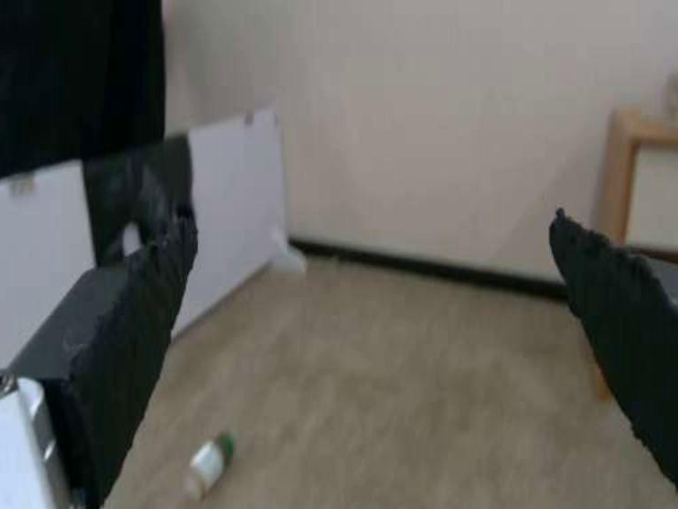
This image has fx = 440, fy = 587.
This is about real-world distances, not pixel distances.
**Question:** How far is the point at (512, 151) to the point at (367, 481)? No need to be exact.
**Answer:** Approx. 802 millimetres.

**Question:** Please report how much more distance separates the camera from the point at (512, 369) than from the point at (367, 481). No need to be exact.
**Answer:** Approx. 249 millimetres.

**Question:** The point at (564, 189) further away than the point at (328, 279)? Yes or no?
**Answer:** No.

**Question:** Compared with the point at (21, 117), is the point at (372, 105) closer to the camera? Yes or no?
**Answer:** No.

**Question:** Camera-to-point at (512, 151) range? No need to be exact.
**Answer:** Approx. 1224 millimetres.

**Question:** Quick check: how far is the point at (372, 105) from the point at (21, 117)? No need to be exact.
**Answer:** Approx. 905 millimetres.

